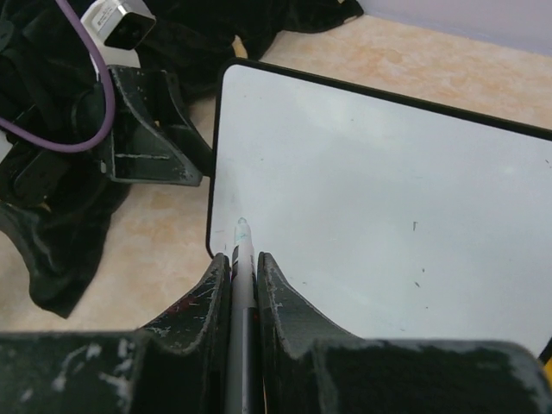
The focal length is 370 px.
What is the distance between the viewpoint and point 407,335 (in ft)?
1.001

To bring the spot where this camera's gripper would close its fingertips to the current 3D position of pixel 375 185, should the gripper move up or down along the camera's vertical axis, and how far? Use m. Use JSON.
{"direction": "up", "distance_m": 0.038}

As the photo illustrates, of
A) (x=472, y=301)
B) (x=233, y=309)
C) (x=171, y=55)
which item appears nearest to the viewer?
(x=233, y=309)

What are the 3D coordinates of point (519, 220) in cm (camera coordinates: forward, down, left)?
(23.7, 0.8, -15.1)

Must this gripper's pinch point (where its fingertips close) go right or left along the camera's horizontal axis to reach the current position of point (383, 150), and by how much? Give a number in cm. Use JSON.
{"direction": "right", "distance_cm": 8.8}

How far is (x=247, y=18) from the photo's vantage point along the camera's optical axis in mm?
561

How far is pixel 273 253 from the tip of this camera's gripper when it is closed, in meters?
0.210

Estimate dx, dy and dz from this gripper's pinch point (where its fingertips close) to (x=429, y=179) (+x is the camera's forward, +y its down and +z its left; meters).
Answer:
(0.110, -0.040, -0.115)

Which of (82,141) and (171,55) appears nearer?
(82,141)

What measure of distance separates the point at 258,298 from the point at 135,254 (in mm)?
386

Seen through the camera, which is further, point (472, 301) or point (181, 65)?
point (181, 65)

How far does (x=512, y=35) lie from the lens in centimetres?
53.9

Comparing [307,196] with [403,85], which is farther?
[403,85]

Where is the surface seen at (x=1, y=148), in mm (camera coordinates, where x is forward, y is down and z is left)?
(317, -52, 245)

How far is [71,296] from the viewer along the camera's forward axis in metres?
0.420

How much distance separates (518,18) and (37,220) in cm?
66.3

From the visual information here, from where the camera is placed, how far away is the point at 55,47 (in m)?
0.402

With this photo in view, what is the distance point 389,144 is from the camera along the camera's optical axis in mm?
266

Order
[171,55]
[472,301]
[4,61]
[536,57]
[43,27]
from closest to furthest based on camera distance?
1. [472,301]
2. [4,61]
3. [43,27]
4. [171,55]
5. [536,57]

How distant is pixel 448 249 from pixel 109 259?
1.235ft

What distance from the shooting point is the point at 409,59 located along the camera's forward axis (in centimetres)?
56.0

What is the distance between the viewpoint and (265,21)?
585 mm

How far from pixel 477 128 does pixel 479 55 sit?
15.37 inches

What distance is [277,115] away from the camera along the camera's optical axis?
12.09 inches

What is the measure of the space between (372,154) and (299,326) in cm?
21.8

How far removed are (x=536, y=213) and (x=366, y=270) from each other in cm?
12.7

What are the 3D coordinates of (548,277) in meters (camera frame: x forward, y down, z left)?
(0.239, 0.044, -0.169)
